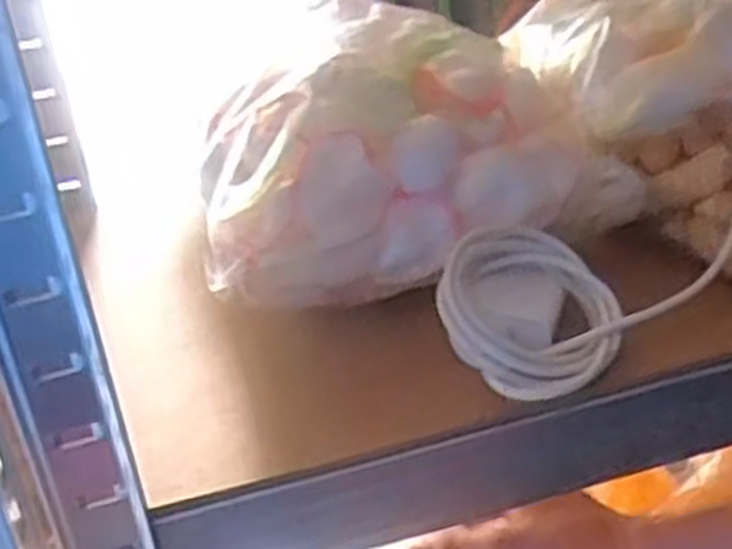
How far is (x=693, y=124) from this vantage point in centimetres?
46.6

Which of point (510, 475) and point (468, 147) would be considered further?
point (468, 147)

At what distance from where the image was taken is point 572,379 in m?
0.40

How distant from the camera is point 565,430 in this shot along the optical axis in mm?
408

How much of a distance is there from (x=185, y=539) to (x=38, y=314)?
0.12 metres

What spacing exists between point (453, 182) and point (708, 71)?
12.6 cm

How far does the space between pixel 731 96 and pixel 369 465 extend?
247mm

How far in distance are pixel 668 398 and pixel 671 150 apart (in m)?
0.13

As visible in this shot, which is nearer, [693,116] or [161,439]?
[161,439]

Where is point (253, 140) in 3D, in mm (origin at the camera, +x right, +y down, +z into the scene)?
(-53, -64, 462)

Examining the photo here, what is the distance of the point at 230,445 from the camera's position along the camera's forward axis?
0.39 metres

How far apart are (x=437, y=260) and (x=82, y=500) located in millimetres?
193

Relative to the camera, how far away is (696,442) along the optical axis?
43.3 centimetres

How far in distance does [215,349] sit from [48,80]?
0.22 meters

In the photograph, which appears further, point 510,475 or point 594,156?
point 594,156

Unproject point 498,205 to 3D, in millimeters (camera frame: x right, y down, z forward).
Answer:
(61, -32, 451)

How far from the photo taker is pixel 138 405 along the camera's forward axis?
16.71 inches

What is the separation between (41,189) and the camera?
0.29m

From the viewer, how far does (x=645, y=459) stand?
42.9 centimetres

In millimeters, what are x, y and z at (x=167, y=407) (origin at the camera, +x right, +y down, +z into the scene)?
(-87, 58, 422)

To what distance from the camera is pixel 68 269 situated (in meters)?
0.30
